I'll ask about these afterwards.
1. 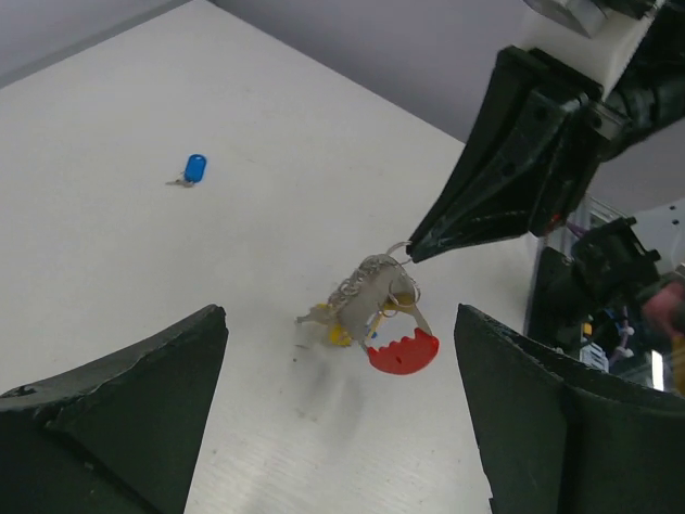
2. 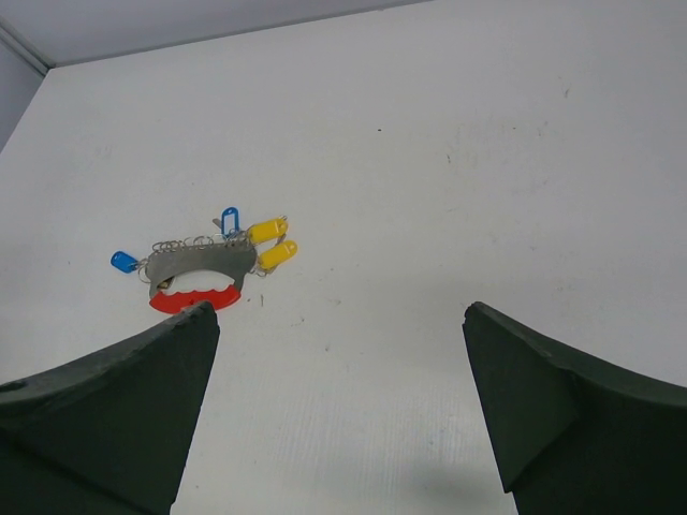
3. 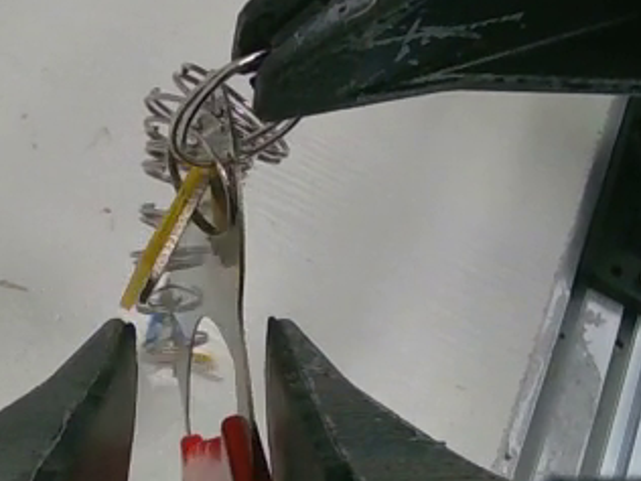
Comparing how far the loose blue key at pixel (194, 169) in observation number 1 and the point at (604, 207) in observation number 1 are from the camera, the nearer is the loose blue key at pixel (194, 169) in observation number 1.
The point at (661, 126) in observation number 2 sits 41.6 cm from the camera.
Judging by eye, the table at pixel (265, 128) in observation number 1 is 60.9 cm from the camera.
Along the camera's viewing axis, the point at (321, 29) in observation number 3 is 9.5 cm out.
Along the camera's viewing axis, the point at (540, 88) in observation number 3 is 11.9 cm out.
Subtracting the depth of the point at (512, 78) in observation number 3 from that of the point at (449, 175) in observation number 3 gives 31.5 cm.
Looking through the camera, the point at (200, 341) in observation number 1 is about 12.3 cm away.
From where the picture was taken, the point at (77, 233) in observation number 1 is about 43.1 cm away.
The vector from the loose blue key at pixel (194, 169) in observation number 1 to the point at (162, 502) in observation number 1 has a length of 47.1 cm.
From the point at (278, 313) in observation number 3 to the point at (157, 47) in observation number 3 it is 15.3 cm.
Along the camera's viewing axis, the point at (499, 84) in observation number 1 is 23.0 cm out.
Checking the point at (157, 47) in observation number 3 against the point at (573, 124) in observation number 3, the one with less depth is the point at (157, 47) in observation number 3.
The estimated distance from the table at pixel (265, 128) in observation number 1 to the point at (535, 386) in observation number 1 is 58.1 cm.
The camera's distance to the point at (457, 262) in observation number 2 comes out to 41.8 cm.
